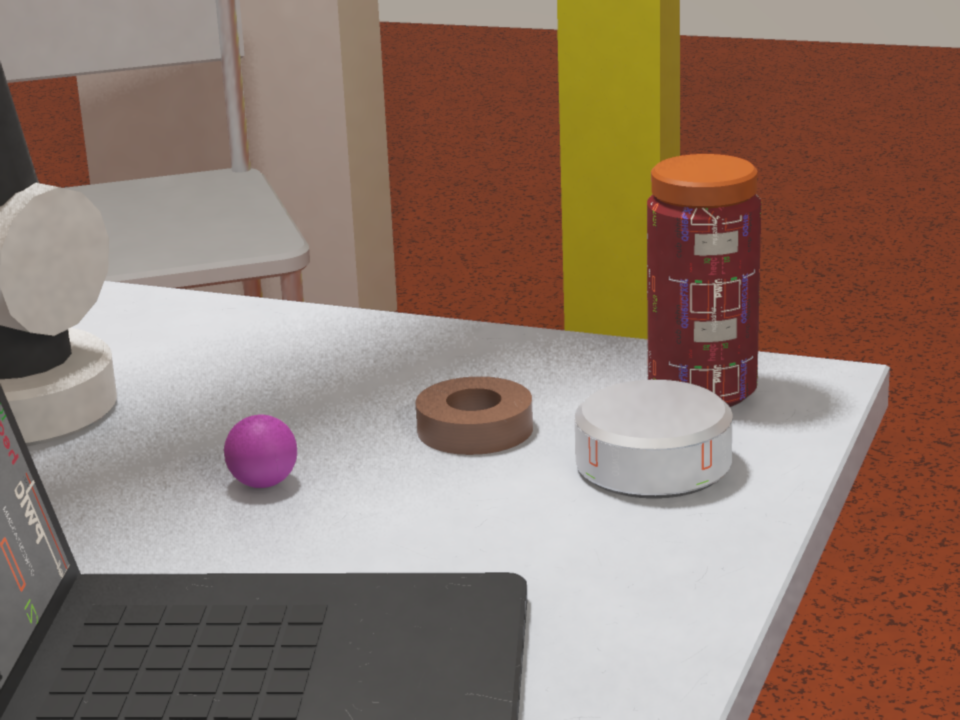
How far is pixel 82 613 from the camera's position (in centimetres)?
84.3

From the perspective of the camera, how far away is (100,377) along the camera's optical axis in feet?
3.49

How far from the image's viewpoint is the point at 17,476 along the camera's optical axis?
83.6 cm

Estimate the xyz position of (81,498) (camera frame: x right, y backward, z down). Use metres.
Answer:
(-0.216, -0.980, 0.075)

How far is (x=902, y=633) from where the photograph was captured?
226.0 cm

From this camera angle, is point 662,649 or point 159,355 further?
point 159,355

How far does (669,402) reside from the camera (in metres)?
0.98

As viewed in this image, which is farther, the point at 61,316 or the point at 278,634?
the point at 61,316

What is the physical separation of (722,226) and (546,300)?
2.38m

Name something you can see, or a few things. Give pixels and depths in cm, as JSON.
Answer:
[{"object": "ball", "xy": [260, 451], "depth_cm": 96.0}, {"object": "can", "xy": [653, 438], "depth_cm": 94.0}]

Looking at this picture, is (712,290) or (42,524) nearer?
(42,524)

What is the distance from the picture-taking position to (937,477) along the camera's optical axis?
2.65 metres

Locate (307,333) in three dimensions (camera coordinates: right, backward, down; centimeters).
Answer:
(-11.4, -119.1, -1.7)

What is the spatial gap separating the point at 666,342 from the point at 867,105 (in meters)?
3.69

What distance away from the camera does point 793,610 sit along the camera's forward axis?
889 millimetres

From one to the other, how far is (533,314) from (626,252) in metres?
0.27

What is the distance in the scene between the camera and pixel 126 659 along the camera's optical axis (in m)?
0.80

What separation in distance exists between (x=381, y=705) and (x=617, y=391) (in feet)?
0.96
